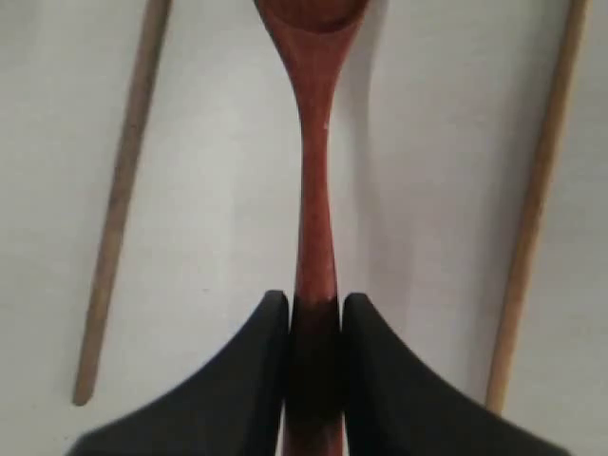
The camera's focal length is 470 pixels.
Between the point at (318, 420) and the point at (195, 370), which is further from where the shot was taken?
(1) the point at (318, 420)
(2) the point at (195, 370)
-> 2
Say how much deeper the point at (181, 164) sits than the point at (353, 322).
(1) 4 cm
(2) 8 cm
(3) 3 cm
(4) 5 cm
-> 2
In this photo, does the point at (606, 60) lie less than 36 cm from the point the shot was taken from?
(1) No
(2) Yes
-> 2
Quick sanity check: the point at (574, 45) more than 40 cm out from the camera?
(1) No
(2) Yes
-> 1
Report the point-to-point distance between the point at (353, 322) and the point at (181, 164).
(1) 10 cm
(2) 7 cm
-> 1
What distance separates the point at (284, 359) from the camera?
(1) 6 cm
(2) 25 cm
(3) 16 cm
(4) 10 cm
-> 4
